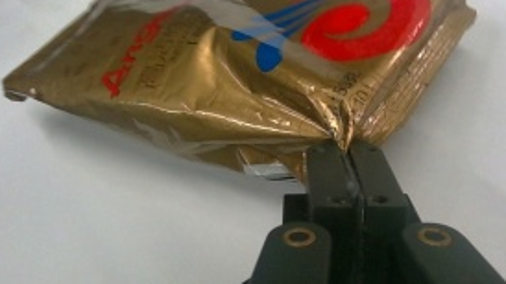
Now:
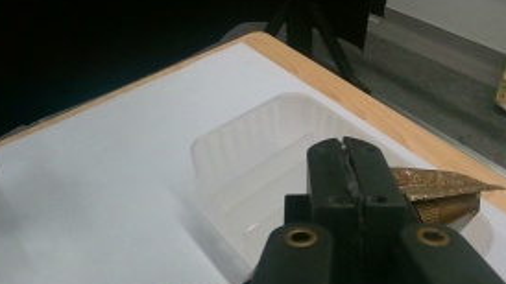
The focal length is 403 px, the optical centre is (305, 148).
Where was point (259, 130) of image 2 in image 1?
out of view
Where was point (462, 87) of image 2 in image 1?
out of view
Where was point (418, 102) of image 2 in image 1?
out of view
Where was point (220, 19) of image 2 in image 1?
out of view
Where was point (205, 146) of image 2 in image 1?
out of view
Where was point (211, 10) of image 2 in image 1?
out of view
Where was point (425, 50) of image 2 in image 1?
out of view
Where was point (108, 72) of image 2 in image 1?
out of view
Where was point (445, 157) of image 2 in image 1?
out of view
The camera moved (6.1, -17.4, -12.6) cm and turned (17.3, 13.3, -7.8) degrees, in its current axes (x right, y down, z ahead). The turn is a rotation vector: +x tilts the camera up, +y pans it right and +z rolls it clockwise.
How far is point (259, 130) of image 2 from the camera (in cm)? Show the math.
Same point in image 1: out of view, so can't triangulate
Estimated depth ≈ 40.1 cm
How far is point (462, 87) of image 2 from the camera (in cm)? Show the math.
Same point in image 1: out of view, so can't triangulate
Estimated depth ≈ 163.8 cm
